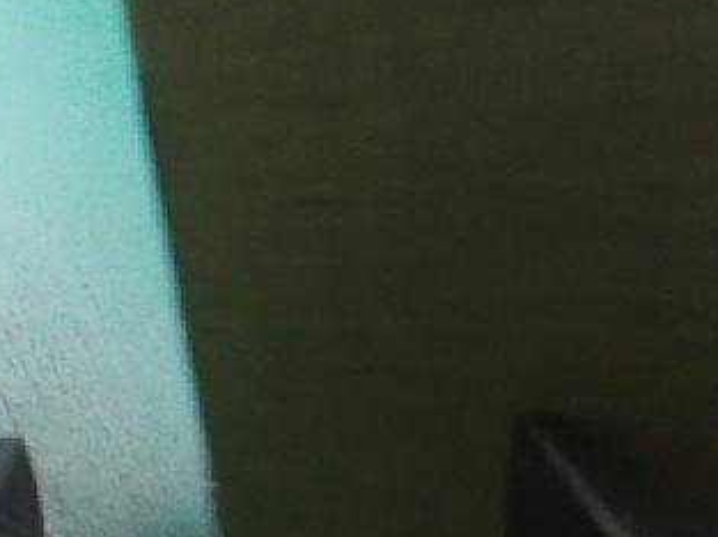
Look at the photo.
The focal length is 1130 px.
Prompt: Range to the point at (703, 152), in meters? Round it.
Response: 0.11m

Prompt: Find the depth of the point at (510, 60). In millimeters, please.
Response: 116mm

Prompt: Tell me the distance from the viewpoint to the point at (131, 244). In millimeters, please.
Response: 568mm

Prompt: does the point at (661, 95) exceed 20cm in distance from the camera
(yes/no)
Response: no

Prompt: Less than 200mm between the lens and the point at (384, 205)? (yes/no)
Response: yes

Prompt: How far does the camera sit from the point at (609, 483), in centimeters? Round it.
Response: 10cm

